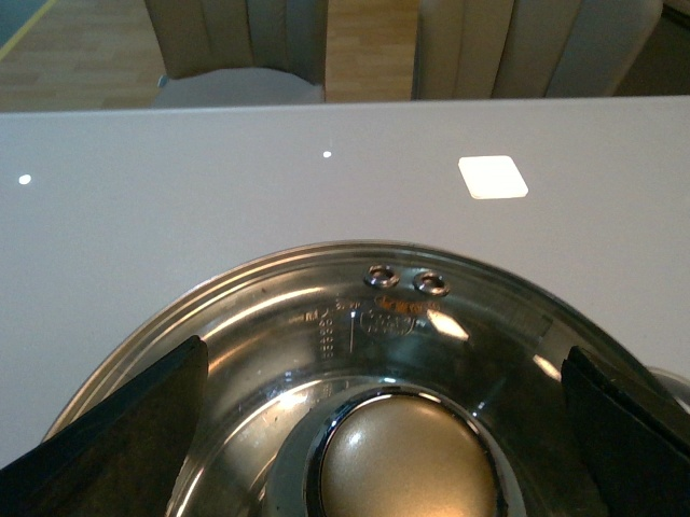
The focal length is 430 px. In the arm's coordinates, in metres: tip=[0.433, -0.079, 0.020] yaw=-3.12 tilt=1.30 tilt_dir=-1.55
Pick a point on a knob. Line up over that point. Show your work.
Knob: at (404, 462)
Spot straight below the gripper: (378, 370)
Gap right in the image ≈ 0.005 m
Gap up in the image ≈ -0.023 m
Image right, in the arm's axes = (cos(yaw), sin(yaw)) = (cos(-3.12), sin(-3.12)) = (-1.000, -0.022)
Image up, in the arm's axes = (-sin(yaw), cos(yaw)) = (0.022, -1.000)
Move = gap right * image right + gap up * image up = 0.005 * (-1.000, -0.022) + (-0.023) * (0.022, -1.000) = (-0.006, 0.023) m
Goal = tip + move = (0.433, -0.079) + (-0.006, 0.023) = (0.427, -0.056) m
Length of the move = sqrt((-0.006)^2 + 0.023^2) = 0.024 m
Lined up before the move (within 0.02 m)? 0.024 >= 0.02, so no
